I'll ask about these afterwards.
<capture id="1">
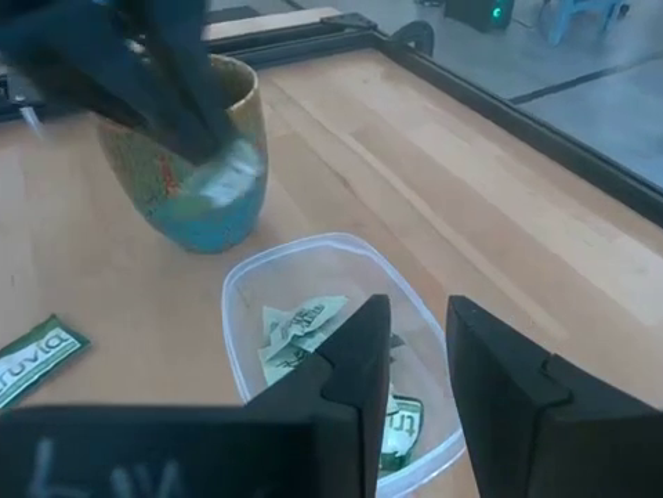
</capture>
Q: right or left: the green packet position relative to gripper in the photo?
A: left
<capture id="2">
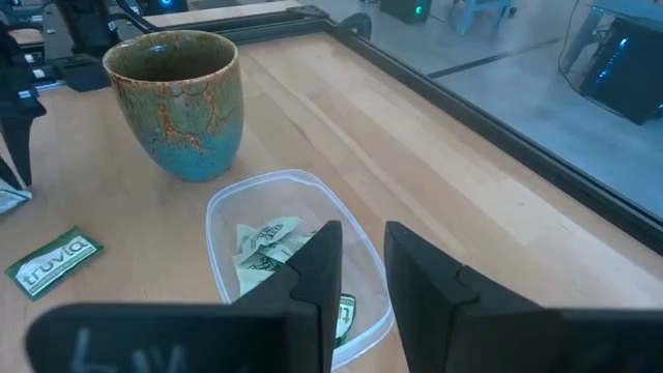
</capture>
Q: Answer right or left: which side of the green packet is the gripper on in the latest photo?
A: right
